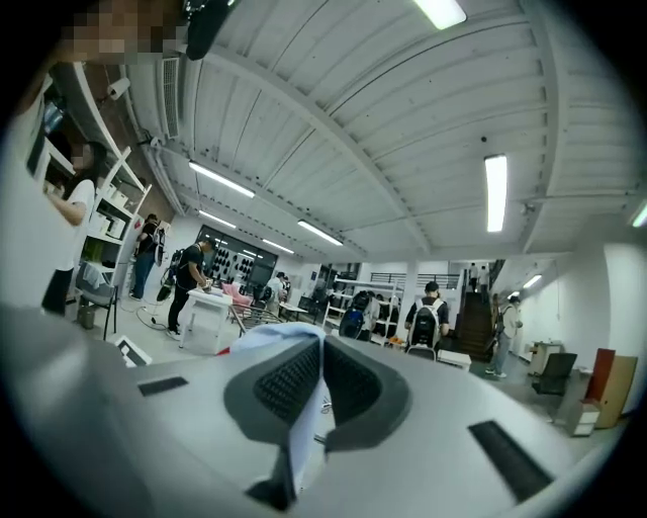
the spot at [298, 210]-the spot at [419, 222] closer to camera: The spot at [419, 222]
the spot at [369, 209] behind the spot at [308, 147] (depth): 0.99 m
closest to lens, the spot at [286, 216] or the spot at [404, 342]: The spot at [404, 342]
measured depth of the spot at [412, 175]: 1.64 m
